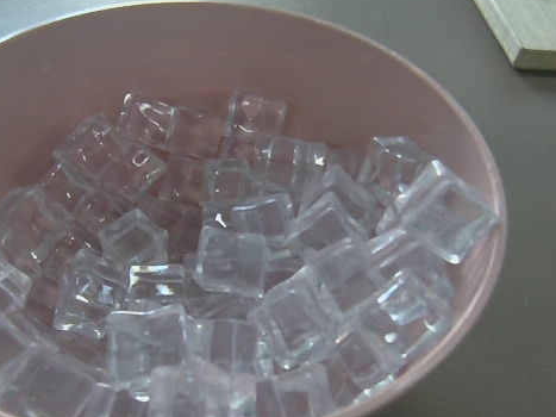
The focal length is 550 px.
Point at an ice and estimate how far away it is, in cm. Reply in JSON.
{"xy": [132, 241], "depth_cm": 23.2}
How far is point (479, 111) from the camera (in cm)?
36.3
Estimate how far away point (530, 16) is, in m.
0.411
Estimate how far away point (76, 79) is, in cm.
23.5
